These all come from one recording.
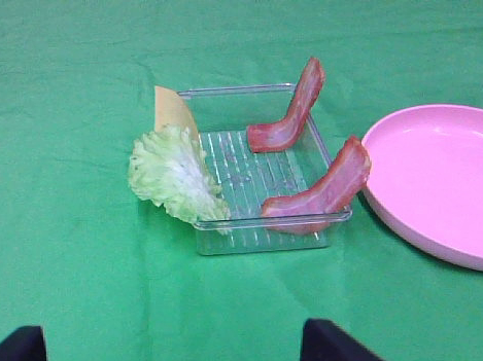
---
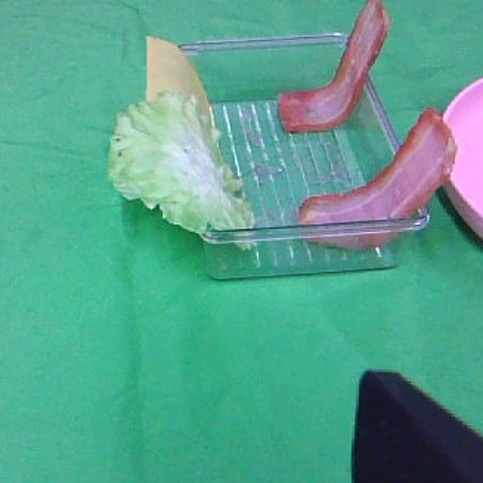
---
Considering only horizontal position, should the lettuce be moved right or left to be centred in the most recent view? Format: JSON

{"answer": "right"}

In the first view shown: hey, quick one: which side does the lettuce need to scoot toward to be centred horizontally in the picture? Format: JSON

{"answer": "right"}

